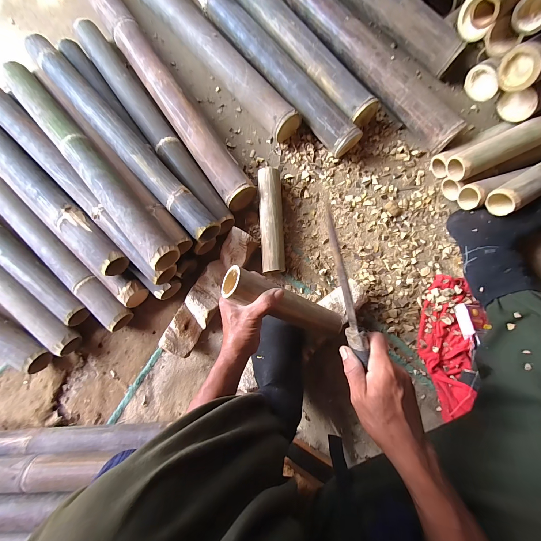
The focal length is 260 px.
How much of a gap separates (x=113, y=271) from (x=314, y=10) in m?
0.763

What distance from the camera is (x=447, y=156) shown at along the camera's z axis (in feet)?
1.803

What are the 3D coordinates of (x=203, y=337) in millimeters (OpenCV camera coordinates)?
(-154, 153, 586)

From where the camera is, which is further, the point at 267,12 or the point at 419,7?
the point at 267,12

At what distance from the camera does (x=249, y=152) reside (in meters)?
0.645

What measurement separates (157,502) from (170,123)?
0.707m

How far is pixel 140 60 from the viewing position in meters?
0.616

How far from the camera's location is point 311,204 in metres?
0.615

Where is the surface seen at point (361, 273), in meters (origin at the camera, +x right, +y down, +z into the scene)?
(0.209, 0.008, 0.588)

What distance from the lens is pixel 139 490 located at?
0.134 m

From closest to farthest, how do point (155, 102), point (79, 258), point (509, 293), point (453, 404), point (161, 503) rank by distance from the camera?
point (161, 503) → point (509, 293) → point (453, 404) → point (79, 258) → point (155, 102)

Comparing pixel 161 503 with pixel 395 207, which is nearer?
pixel 161 503

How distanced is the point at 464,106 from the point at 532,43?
18.8 centimetres

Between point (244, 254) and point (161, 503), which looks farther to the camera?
point (244, 254)

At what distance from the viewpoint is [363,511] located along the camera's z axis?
327 millimetres

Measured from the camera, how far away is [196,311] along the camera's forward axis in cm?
55.5

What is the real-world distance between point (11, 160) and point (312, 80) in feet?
2.296

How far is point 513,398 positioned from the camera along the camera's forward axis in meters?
0.377

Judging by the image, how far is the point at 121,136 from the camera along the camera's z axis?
0.537 metres

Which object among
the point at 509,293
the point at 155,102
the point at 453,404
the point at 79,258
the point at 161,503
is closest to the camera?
the point at 161,503

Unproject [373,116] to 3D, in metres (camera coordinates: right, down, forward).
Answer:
(0.247, -0.369, 0.615)

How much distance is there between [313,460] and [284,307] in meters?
0.333

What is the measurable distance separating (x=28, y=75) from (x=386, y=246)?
93.7cm
